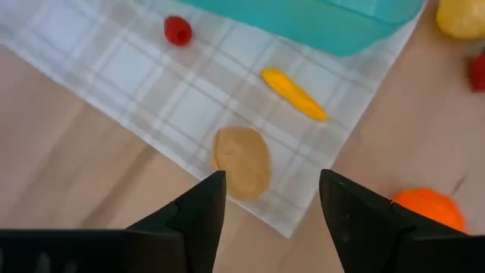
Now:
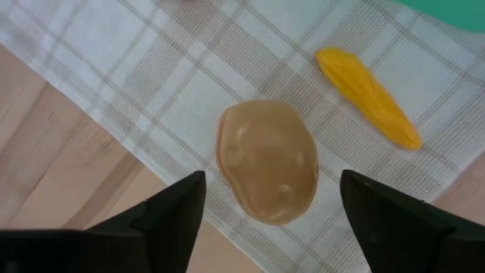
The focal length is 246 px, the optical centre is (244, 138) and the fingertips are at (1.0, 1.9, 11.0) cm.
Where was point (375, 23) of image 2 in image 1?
[291, 54]
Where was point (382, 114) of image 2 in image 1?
[303, 102]
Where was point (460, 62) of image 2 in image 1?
[339, 71]
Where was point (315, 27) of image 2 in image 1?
[259, 59]
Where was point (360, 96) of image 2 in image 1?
[290, 95]
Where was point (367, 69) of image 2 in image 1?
[291, 79]
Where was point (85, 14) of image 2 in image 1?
[116, 59]
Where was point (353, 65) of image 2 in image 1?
[283, 78]
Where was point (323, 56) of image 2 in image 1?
[266, 74]
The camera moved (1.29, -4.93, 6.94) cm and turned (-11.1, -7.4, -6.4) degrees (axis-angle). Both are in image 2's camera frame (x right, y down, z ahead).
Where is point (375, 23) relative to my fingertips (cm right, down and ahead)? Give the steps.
Same point in image 1: (291, 54)
Lens distortion: small, but there's too little parallax to triangulate reliably
Depth by eye: about 12.2 cm
Right of the camera = (x - centre x) * depth / focal length = (375 - 244) * 12.2 / 246 = 6.5 cm
Down from the camera = (y - centre y) * depth / focal length = (23 - 138) * 12.2 / 246 = -5.7 cm
Offset = (right, down, depth) - fingertips = (6.5, -5.7, 12.2) - (1.0, 1.9, 11.0) = (5.5, -7.6, 1.2) cm
Between the fingers? no
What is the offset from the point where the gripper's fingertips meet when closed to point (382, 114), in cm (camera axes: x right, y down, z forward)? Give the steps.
Same point in image 1: (303, 102)
Lens distortion: small
Corrected for the turn = (303, 102) rotated by (11.1, 7.4, 6.4) degrees = (349, 58)
Parallax in y = 58 - 114 = -56 px
Pixels from centre = 58 - 138 = -80 px
Depth = (focal length * move down - pixels from centre * move ahead) / parallax = (246 * (-4.93) - (-80) * 6.94) / (-56) = (-1212.78 - (-555.2)) / (-56) = -657.58 / (-56) = 11.7 cm
Right of the camera = (x - centre x) * depth / focal length = (382 - 244) * 11.7 / 246 = 6.6 cm
Down from the camera = (y - centre y) * depth / focal length = (114 - 138) * 11.7 / 246 = -1.1 cm
Offset = (right, down, depth) - fingertips = (6.6, -1.1, 11.7) - (1.0, 1.9, 11.0) = (5.6, -3.0, 0.7) cm
Between the fingers? no
